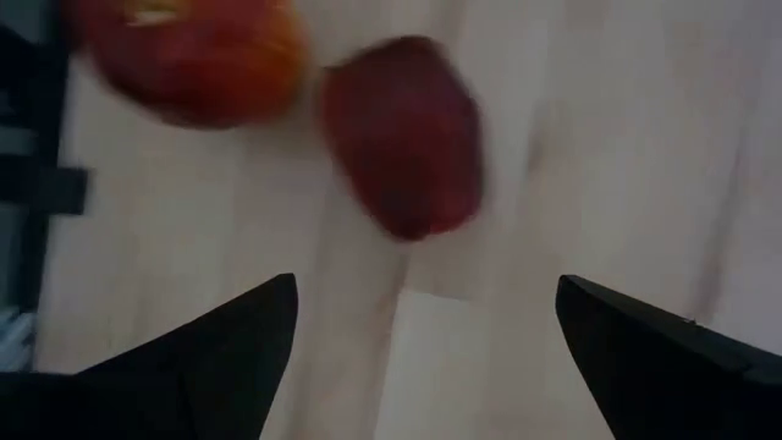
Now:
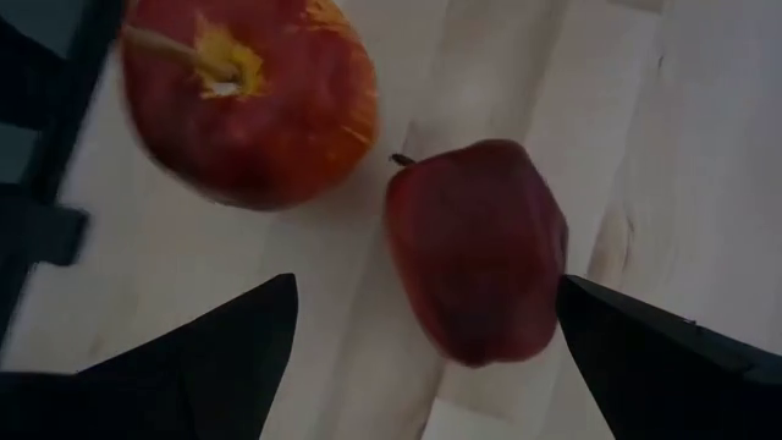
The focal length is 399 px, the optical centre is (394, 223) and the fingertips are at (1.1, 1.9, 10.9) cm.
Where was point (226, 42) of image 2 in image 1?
out of view
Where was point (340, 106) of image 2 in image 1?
[253, 19]
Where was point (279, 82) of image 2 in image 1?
[195, 3]
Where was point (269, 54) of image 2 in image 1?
out of view
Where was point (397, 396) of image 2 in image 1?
[368, 291]
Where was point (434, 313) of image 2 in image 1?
[369, 196]
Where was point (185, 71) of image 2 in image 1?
[119, 5]
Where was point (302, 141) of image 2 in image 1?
[225, 54]
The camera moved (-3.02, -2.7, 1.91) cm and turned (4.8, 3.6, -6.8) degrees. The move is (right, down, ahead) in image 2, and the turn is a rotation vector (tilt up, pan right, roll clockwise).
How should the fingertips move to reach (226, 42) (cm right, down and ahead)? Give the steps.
In image 1: out of view, so can't triangulate
Estimated depth ~ 10.0 cm
Right of the camera = (x - centre x) * depth / focal length = (226 - 394) * 10.0 / 399 = -4.2 cm
Down from the camera = (y - centre y) * depth / focal length = (42 - 223) * 10.0 / 399 = -4.5 cm
From the fingertips = (right, down, depth) - fingertips = (-4.2, -4.5, 10.0) - (1.1, 1.9, 10.9) = (-5.3, -6.4, -0.9) cm
Would the fingertips close on that exact spot? no
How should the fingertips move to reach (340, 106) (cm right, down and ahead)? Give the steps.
In image 1: (253, 19)
Lens distortion: small
Without the rotation = (253, 19) rotated by (-4.8, -3.6, 6.8) degrees = (254, 39)
Parallax in x = 254 - 340 = -86 px
Pixels from centre = 254 - 394 = -140 px
Depth = (focal length * move right - pixels from centre * move ahead) / parallax = (399 * (-3.02) - (-140) * 1.91) / (-86) = (-1204.98 - (-267.4)) / (-86) = -937.58 / (-86) = 10.9 cm
Right of the camera = (x - centre x) * depth / focal length = (340 - 394) * 10.9 / 399 = -1.5 cm
Down from the camera = (y - centre y) * depth / focal length = (106 - 223) * 10.9 / 399 = -3.2 cm
From the fingertips = (right, down, depth) - fingertips = (-1.5, -3.2, 10.9) - (1.1, 1.9, 10.9) = (-2.6, -5.1, 0.0) cm
Would the fingertips close on that exact spot? no
